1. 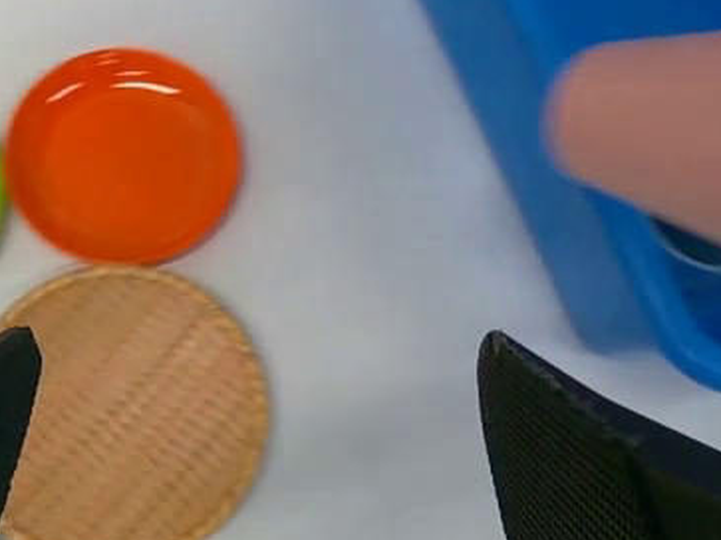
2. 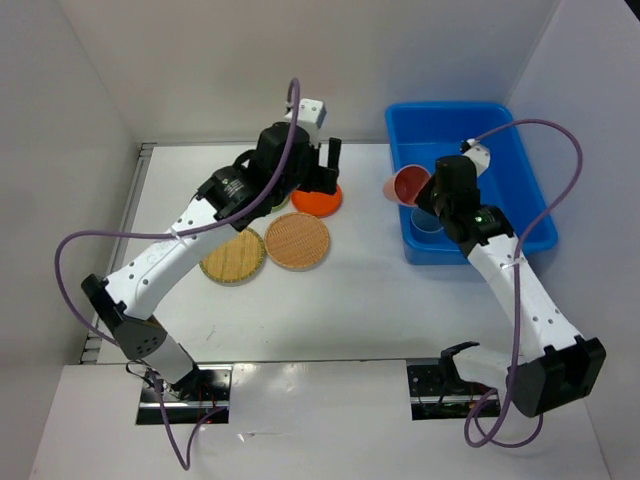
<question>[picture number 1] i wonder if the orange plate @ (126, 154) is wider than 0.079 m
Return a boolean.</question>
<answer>true</answer>
